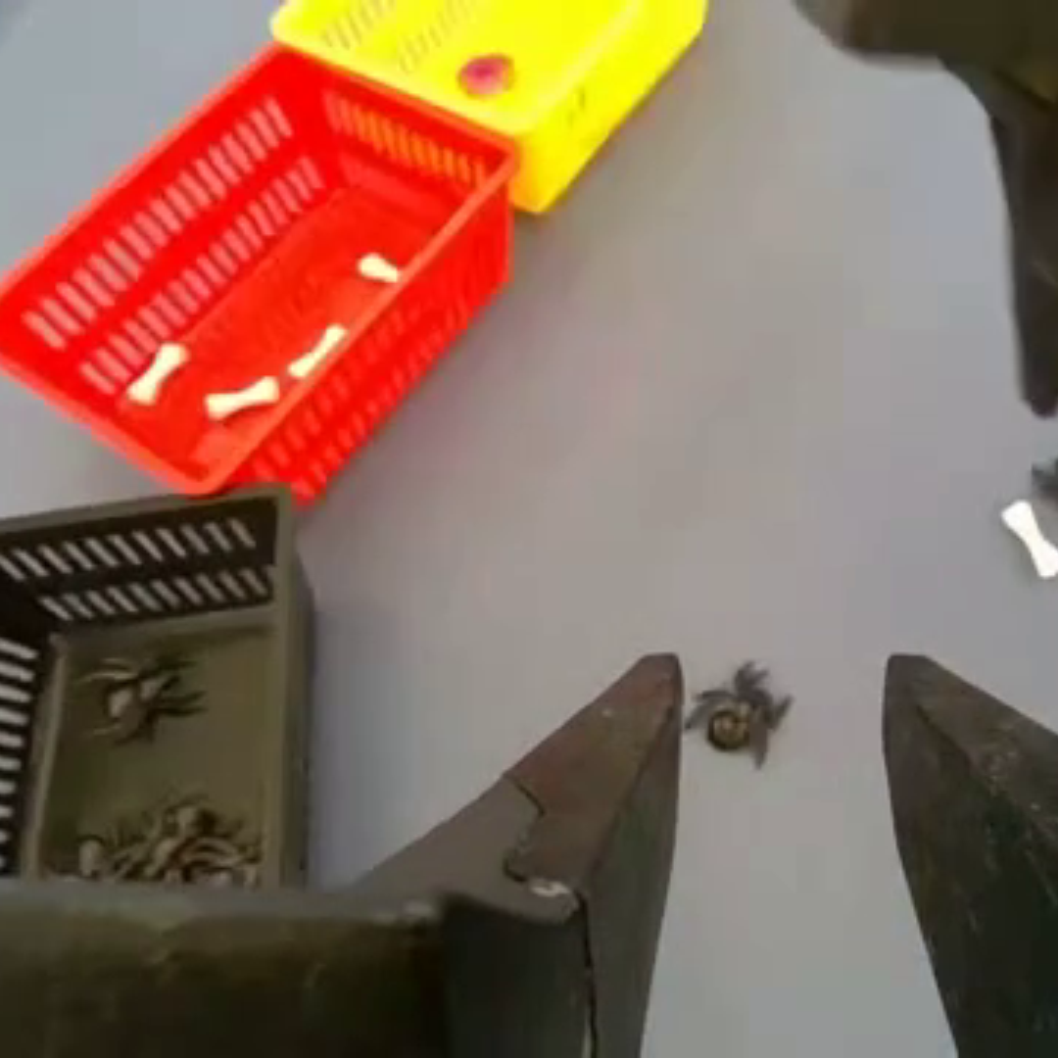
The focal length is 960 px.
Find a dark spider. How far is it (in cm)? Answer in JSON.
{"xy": [745, 715], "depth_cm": 28.4}
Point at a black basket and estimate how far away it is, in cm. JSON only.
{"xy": [63, 612], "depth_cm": 29.5}
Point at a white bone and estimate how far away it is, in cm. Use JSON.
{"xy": [1018, 515], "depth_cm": 30.8}
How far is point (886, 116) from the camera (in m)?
0.385
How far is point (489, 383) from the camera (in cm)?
34.0
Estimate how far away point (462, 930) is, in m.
0.039
